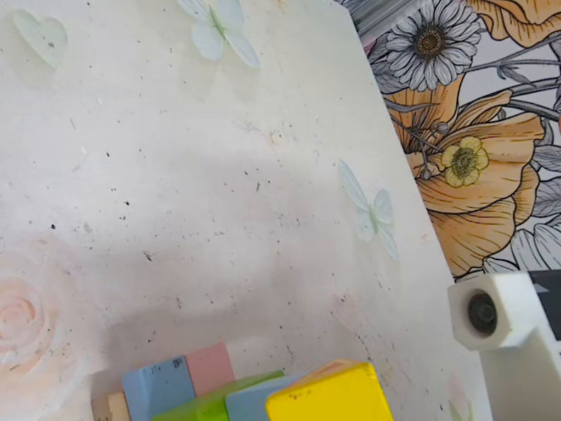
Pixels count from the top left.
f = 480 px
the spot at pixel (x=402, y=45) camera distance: 78.1 cm
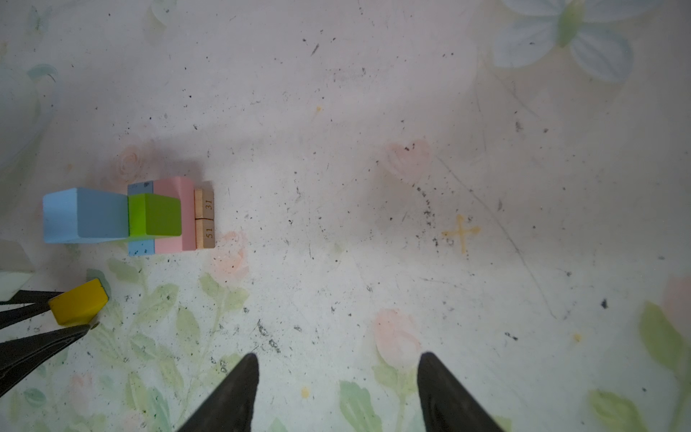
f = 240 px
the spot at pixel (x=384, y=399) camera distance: 18.7 cm
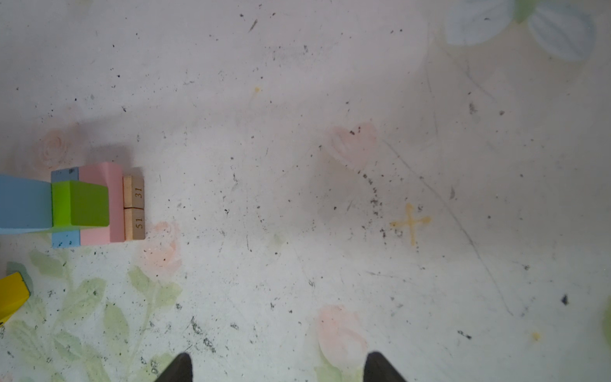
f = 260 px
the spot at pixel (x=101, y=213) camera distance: 17.9 cm
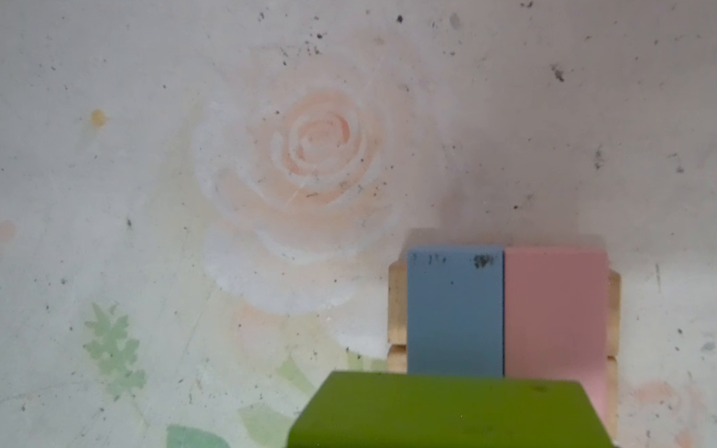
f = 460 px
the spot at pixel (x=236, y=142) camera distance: 18.0 cm
